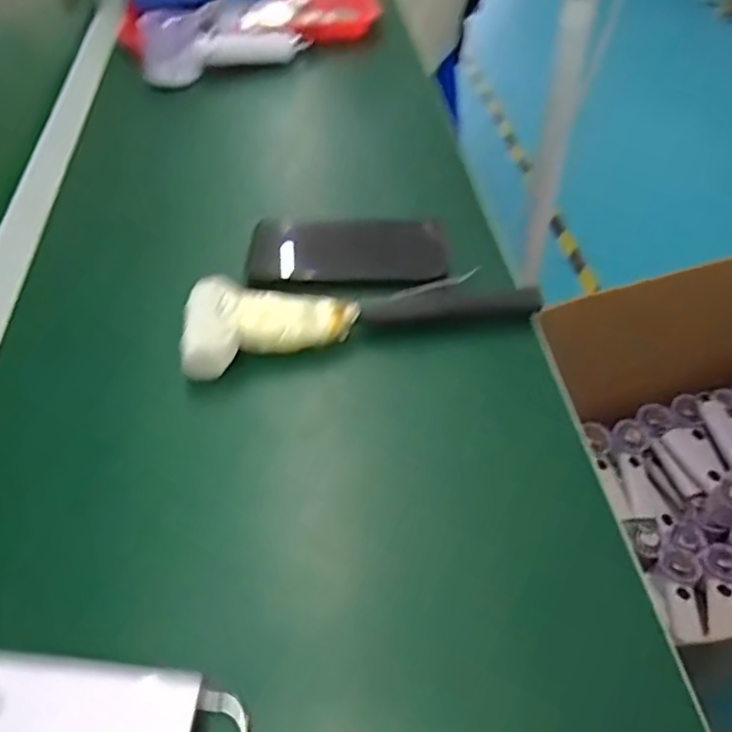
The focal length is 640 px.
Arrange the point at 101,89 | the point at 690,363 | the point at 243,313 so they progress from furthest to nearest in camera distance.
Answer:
the point at 690,363, the point at 101,89, the point at 243,313

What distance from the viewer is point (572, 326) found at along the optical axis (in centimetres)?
94.8

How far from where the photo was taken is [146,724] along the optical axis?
10.97 inches

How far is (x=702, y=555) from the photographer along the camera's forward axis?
1.034 meters

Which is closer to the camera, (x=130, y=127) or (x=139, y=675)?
(x=139, y=675)

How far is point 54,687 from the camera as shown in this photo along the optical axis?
11.03 inches

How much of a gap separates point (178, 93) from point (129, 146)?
0.099 meters

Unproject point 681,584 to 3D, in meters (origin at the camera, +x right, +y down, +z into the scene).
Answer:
(0.495, 0.342, 0.999)

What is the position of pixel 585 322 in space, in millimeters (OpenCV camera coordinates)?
(325, -64, 943)

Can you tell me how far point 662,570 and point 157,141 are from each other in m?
0.962

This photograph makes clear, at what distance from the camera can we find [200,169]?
2.503ft

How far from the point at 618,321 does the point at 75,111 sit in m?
0.759

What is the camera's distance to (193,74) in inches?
29.96

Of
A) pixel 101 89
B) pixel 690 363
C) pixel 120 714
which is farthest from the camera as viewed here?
pixel 690 363

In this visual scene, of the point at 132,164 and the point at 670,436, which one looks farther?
the point at 670,436

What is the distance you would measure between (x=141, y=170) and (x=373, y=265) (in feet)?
1.217

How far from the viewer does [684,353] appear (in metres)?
1.026

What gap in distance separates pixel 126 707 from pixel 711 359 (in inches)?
41.69

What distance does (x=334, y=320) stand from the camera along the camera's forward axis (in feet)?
1.470

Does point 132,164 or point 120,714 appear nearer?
point 120,714

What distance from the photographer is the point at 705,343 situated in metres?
1.013

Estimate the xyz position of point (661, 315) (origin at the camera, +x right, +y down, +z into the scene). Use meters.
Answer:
(0.433, -0.074, 0.937)

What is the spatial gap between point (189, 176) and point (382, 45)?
0.272 meters
